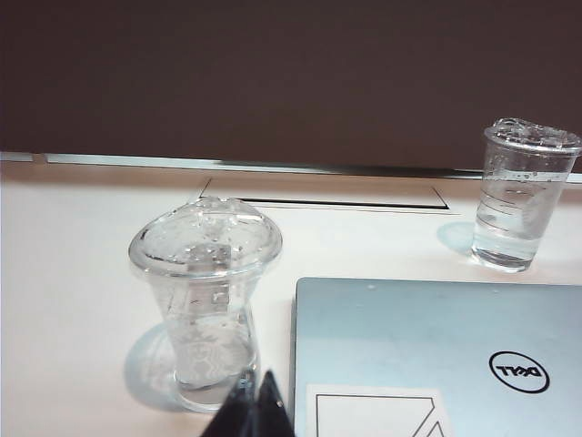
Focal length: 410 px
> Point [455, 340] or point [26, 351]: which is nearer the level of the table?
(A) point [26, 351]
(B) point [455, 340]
A
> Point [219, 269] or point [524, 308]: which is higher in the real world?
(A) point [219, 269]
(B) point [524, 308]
A
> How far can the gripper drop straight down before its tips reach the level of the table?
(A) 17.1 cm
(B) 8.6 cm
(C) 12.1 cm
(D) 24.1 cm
A
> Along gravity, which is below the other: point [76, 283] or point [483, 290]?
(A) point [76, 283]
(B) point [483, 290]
A
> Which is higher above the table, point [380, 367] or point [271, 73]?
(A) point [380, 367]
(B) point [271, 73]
B
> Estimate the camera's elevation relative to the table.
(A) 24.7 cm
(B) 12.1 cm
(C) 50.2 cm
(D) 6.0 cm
A
